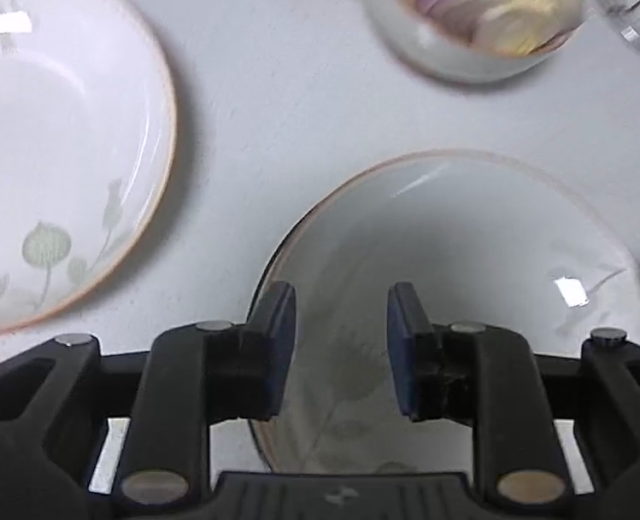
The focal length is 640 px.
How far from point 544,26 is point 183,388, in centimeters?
My estimate is 25.2 centimeters.
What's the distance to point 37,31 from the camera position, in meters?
0.277 meters from the camera.
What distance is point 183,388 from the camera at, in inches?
3.4 inches or so.
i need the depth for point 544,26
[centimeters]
Depth: 26.8 centimeters.
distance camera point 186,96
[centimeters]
Depth: 30.2 centimeters.
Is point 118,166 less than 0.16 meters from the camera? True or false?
false
